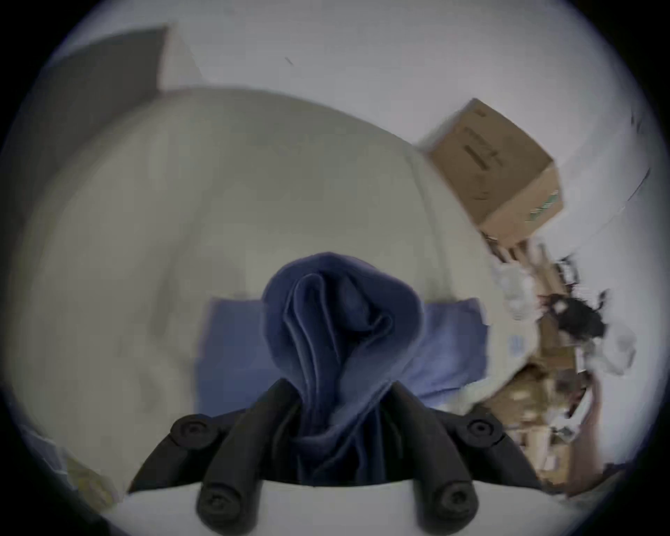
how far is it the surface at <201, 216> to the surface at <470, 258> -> 78.3 centimeters
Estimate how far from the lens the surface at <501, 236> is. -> 78.4 centimeters
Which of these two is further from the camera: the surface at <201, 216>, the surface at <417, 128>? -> the surface at <417, 128>
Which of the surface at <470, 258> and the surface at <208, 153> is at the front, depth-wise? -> the surface at <208, 153>
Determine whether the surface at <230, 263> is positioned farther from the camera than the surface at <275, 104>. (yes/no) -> no
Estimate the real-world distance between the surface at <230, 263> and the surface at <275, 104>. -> 65.5 centimeters
